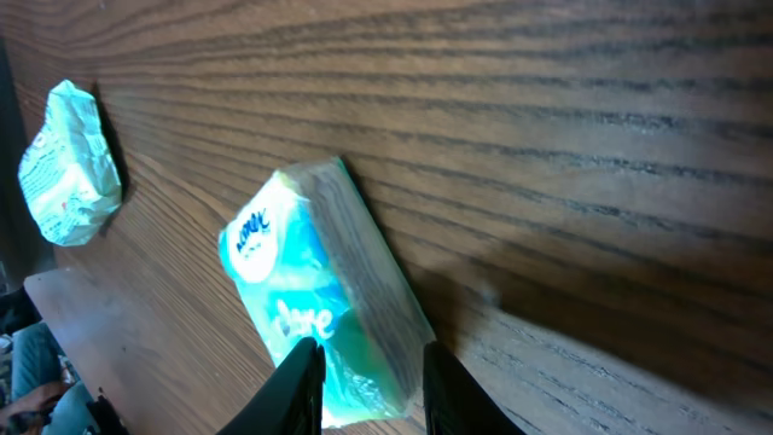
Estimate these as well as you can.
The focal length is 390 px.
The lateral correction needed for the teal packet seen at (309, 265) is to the left.
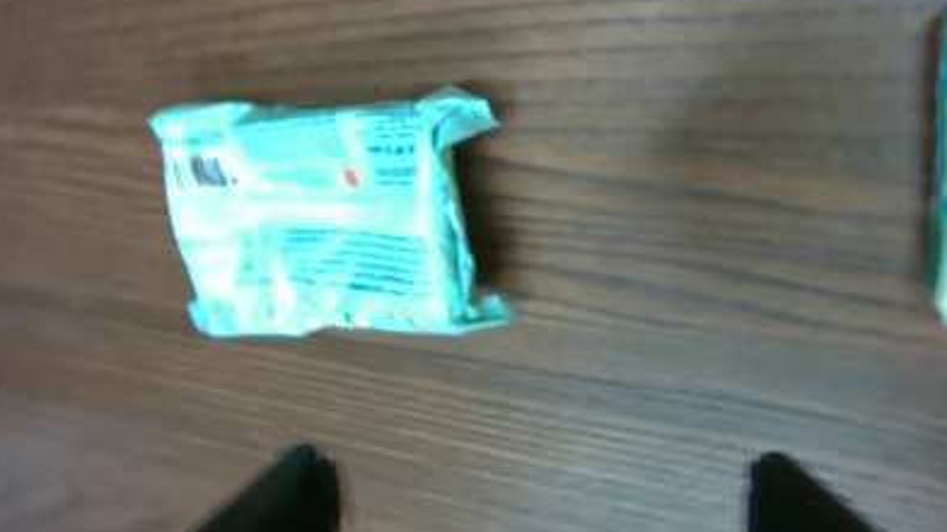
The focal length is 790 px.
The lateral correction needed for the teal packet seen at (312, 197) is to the left.
